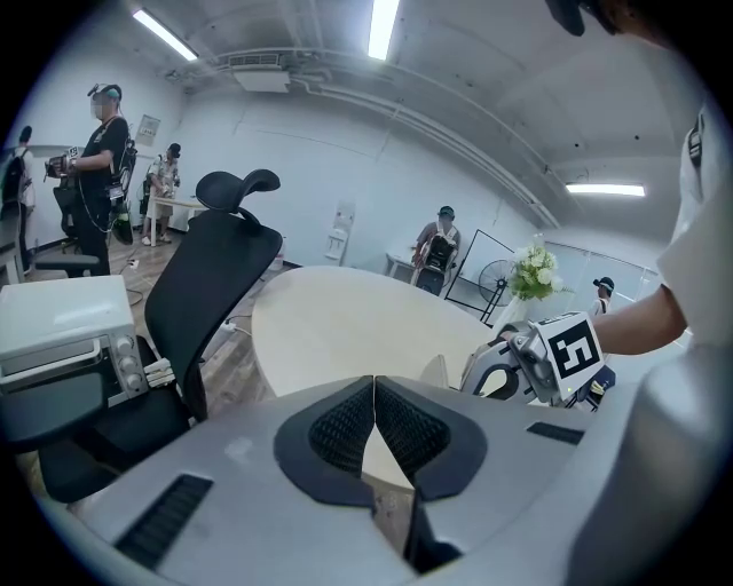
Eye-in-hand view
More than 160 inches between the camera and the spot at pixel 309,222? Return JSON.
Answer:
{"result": false}
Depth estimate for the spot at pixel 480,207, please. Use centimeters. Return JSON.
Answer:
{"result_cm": 271.0}
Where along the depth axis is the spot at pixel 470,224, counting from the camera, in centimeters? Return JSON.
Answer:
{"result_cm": 282.1}
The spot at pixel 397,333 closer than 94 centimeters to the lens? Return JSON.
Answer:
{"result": true}
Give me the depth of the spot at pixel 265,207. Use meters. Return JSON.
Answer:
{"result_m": 2.354}
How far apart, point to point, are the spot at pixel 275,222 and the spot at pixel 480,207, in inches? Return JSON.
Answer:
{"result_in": 142.4}
